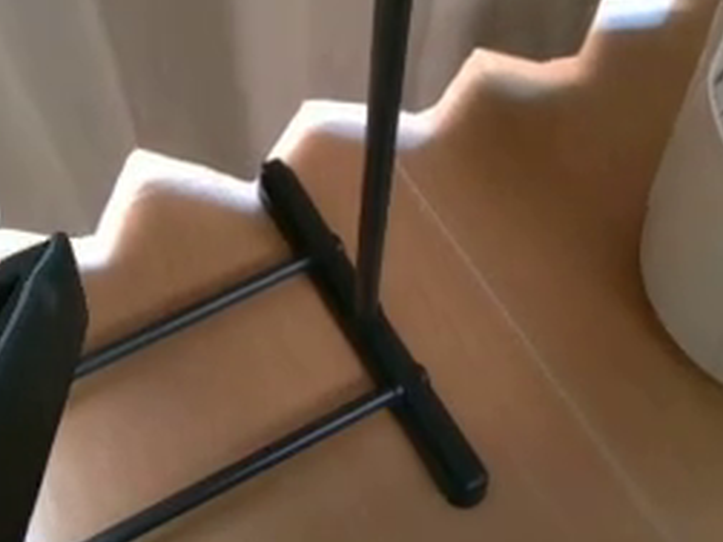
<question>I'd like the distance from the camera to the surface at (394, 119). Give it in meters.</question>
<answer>0.642 m.</answer>
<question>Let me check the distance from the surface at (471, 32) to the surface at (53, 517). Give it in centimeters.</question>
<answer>67.5 cm.</answer>
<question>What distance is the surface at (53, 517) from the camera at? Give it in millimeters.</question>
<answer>841 mm.</answer>
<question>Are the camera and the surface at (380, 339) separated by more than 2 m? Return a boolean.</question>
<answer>False</answer>
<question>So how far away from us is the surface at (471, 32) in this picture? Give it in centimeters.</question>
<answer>106.2 cm.</answer>
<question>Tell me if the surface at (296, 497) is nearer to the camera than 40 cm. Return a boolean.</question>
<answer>False</answer>
